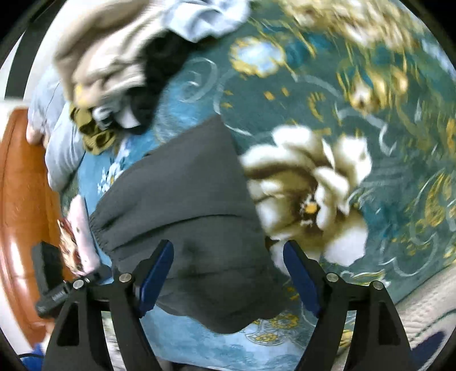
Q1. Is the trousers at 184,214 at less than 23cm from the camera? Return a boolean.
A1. true

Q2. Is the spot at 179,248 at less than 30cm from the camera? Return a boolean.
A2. true

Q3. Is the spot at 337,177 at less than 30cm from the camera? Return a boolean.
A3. true

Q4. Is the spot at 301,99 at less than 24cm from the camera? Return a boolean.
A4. true

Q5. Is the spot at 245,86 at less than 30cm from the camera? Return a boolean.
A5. true

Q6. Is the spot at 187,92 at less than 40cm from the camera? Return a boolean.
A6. true

